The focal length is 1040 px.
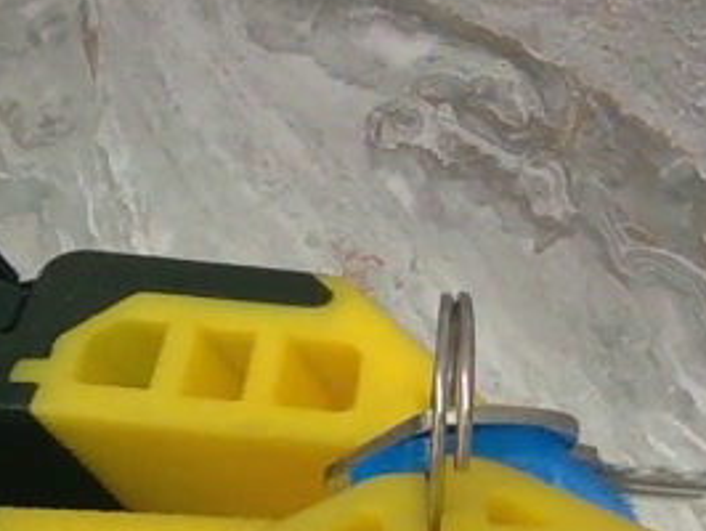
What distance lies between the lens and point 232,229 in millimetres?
492

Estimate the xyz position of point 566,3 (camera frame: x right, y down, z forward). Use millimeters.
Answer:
(87, -107, 411)

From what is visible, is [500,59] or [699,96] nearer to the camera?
[699,96]

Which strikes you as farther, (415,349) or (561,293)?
(561,293)

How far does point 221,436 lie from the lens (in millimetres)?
124

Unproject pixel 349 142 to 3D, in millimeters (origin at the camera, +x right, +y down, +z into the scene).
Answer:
(-1, -55, 461)

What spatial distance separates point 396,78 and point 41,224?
0.22 m

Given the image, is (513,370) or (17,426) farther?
(513,370)

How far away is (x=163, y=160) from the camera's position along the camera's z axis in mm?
516

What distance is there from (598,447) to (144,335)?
29.1cm

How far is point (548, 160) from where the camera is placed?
1.350 ft

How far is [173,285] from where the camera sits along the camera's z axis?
13.9 cm

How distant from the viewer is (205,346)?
13.4 centimetres

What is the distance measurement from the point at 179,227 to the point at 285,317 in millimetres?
382

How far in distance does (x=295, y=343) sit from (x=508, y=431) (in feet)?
0.11

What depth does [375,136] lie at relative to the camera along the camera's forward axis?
454 millimetres

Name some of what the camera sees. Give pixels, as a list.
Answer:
- blue keys (564, 471)
- keyring (457, 370)

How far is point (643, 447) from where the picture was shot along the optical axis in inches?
15.23
